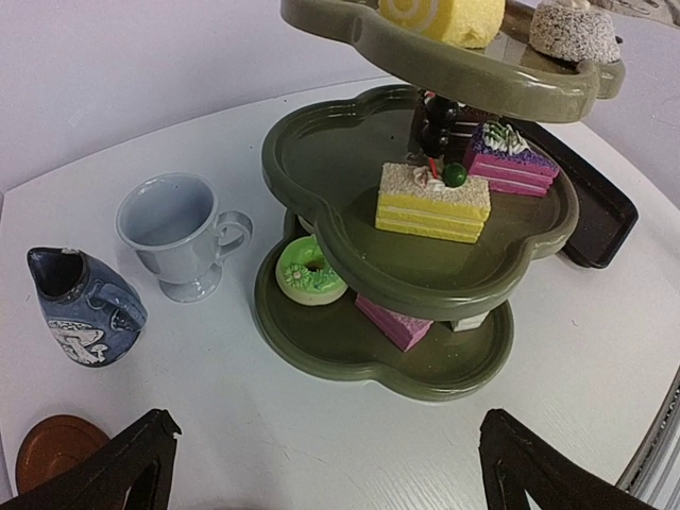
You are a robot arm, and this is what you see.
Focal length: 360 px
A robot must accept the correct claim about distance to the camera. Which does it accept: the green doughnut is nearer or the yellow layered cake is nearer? The yellow layered cake is nearer
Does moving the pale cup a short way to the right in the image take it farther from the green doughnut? No
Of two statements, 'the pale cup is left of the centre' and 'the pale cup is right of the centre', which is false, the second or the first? The second
